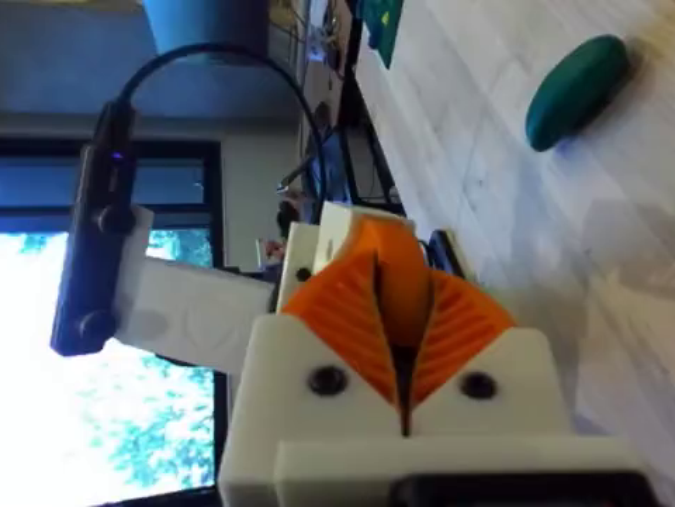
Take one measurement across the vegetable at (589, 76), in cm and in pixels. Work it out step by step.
Real size ~ 8.1 cm
Endpoints: (527, 139), (624, 43)
Size in pixels = sqrt((624 - 527)**2 + (139 - 43)**2) = 136 px
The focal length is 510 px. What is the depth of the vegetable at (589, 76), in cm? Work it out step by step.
Depth = focal length * real size / size in pixels = 510 * 8.1 / 136 = 30.4 cm
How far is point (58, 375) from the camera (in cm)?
316.2
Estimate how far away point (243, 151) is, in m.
4.378
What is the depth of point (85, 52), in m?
3.648
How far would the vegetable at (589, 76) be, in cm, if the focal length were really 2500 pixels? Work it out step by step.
Depth = focal length * real size / size in pixels = 2500 * 8.1 / 136 = 148.9 cm
